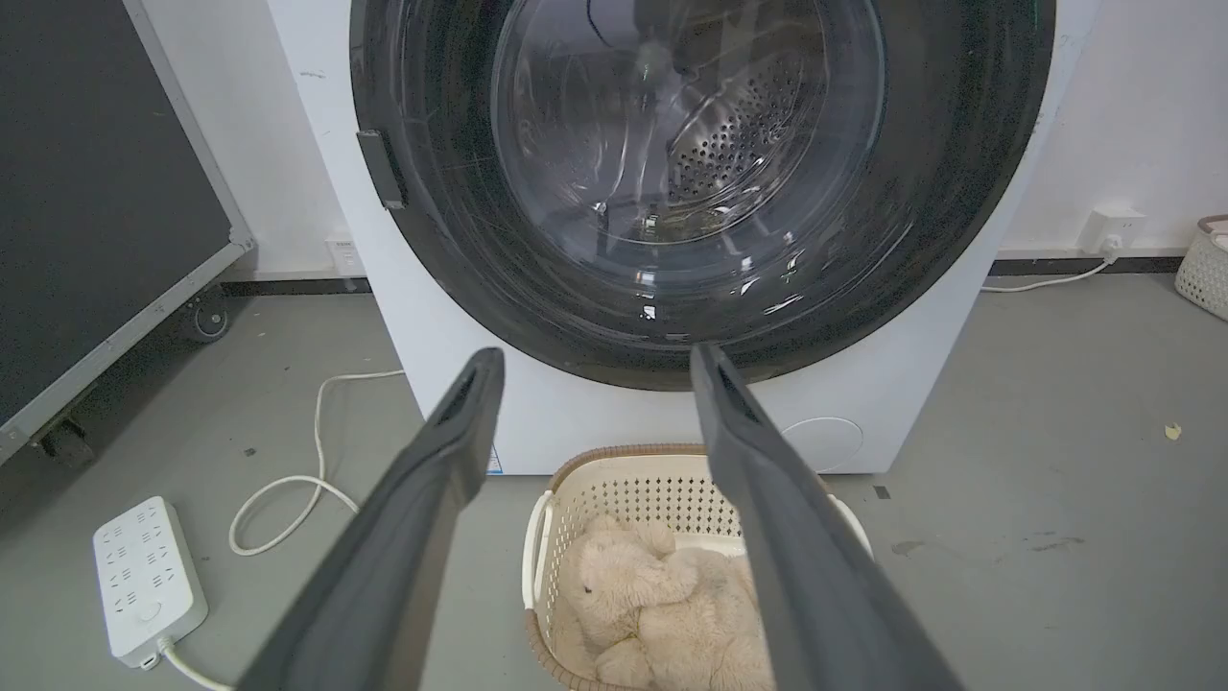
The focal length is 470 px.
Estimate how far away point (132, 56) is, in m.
0.77
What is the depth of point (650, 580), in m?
0.43
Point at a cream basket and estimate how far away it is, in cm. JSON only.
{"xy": [614, 488], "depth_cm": 54.6}
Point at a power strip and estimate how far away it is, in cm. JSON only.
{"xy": [144, 577], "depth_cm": 56.7}
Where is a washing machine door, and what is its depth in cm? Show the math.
Position in the image: (450, 250)
Endpoints: (403, 195), (1001, 195)
Span in the image = 1001 - 403 = 598 px
Physical span ≈ 46.6 cm
Depth = focal length × physical span / span in the image = 470 × 46.6 / 598 = 36.6 cm
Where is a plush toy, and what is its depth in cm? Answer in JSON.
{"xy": [644, 605], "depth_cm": 43.9}
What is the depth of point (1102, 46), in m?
0.75
